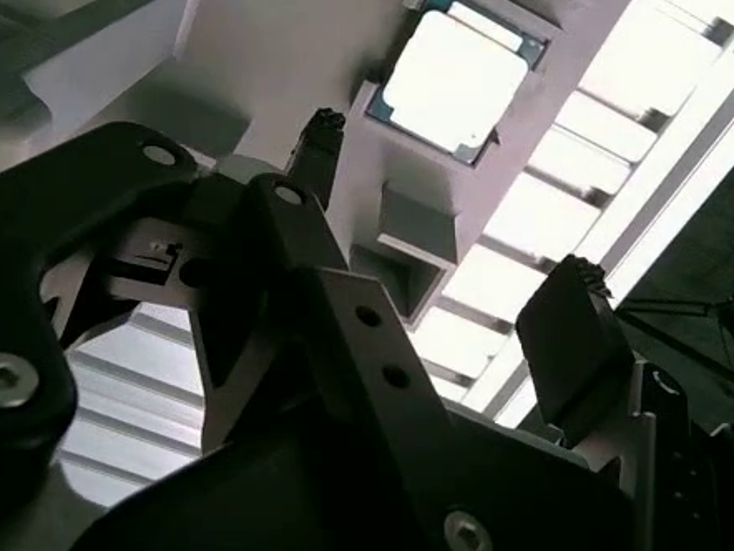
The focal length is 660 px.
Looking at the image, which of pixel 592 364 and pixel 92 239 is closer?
pixel 92 239

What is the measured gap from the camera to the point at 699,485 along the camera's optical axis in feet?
0.287

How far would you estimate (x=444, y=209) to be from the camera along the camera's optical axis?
0.929 ft

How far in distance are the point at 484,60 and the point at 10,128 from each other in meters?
0.159

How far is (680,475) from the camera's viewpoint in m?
0.087

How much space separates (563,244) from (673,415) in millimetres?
200

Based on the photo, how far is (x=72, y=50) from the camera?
0.156 m

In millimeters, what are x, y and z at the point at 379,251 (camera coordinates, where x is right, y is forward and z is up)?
(6, 298, 11)

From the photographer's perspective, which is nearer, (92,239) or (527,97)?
(92,239)

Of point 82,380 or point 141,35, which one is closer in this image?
point 141,35

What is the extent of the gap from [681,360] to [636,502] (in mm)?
1439

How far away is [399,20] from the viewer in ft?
0.790

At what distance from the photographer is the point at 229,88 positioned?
0.853 feet

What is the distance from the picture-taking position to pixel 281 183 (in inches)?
4.58

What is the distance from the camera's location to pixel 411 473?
6.7 cm

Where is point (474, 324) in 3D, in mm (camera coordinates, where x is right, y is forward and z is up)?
(53, 326, -24)

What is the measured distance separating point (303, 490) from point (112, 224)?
4.7cm
